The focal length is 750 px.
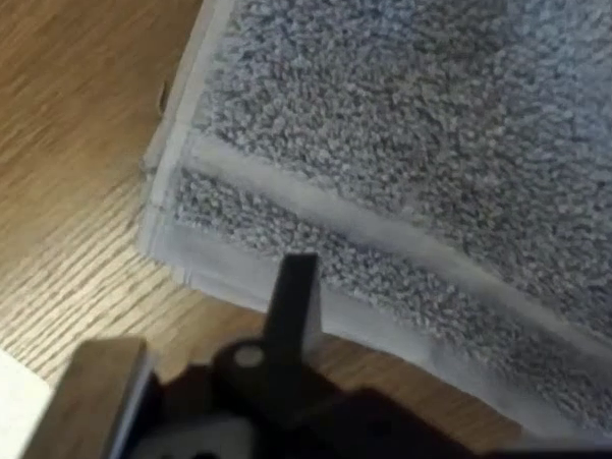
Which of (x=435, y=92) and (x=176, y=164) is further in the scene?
(x=176, y=164)

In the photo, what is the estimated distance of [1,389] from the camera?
27.9cm

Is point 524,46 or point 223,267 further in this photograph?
point 223,267

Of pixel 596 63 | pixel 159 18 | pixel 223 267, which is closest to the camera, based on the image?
pixel 596 63

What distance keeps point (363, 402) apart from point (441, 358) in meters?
0.127

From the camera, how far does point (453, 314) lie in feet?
0.690

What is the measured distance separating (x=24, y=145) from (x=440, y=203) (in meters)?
0.119

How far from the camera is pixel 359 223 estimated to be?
20.3cm

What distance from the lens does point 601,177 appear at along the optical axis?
0.180 meters

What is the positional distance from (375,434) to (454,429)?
6.79 inches

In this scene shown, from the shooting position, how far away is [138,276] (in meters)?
0.243

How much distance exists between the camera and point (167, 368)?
0.858 ft

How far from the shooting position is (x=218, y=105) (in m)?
0.193

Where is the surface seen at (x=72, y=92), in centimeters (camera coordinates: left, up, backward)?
(6.3, 3.8, -21.3)

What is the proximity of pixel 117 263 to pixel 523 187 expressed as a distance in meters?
0.128

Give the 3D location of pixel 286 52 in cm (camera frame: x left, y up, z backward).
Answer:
(0.4, 4.3, -18.2)

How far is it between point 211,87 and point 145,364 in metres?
0.095

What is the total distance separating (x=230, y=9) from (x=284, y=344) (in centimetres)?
9.1

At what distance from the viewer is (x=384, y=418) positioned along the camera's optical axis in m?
0.092

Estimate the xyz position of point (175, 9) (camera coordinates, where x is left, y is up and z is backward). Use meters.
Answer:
(0.033, 0.057, -0.195)

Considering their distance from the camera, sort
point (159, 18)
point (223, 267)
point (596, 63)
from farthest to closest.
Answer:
point (223, 267) > point (159, 18) > point (596, 63)

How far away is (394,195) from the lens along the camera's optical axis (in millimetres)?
198

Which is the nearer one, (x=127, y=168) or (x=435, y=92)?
(x=435, y=92)
